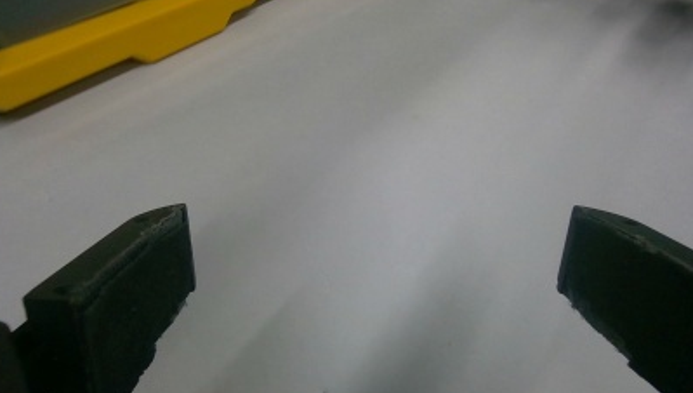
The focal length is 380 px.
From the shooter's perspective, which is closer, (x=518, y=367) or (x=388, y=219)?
(x=518, y=367)

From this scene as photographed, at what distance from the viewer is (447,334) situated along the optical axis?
128 millimetres

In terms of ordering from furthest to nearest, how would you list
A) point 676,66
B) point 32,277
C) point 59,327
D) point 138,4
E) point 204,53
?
point 676,66, point 204,53, point 138,4, point 32,277, point 59,327

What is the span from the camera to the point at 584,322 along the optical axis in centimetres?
13.5

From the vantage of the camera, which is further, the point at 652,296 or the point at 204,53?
the point at 204,53

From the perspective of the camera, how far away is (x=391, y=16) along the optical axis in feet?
0.846

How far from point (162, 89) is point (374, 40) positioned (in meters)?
0.129

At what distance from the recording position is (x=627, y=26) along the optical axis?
28.3 centimetres

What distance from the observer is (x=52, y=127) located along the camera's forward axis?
6.42 inches

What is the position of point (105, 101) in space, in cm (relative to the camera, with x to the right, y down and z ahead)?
(-11.5, -4.5, 17.6)

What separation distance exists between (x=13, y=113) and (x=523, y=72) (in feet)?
0.886

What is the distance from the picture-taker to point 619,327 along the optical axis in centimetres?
7.5

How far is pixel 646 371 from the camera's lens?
0.071 meters

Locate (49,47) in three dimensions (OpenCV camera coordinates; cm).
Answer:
(-12.8, -6.4, 15.8)

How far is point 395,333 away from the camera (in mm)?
126

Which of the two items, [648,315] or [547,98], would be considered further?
[547,98]

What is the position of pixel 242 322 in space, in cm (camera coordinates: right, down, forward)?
(-3.4, 4.1, 12.2)

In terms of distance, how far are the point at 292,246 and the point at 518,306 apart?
85mm

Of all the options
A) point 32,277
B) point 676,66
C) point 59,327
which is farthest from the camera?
point 676,66

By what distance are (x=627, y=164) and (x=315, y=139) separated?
0.157 meters

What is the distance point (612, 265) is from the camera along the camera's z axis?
7.6 centimetres

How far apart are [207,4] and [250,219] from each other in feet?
0.432

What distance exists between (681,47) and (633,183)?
6.66 inches
